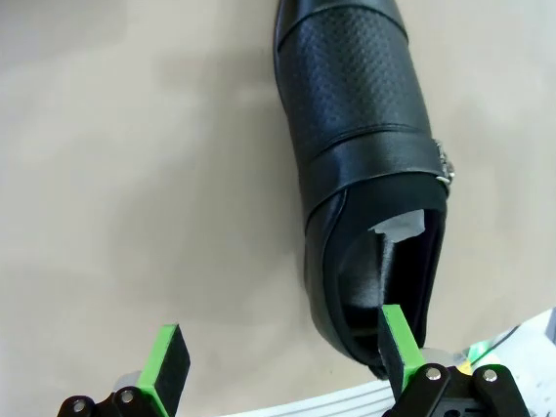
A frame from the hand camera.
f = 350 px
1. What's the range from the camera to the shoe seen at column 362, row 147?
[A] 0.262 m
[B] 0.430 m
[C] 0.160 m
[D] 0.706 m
C
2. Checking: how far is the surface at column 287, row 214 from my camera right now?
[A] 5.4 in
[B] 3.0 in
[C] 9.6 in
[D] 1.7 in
C
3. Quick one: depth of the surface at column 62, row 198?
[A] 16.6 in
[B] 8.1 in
B
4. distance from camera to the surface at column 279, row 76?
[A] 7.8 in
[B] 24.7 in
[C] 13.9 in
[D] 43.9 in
A
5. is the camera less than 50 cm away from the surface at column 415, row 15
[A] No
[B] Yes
B
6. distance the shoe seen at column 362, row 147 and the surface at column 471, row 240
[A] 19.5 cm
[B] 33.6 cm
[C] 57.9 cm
A
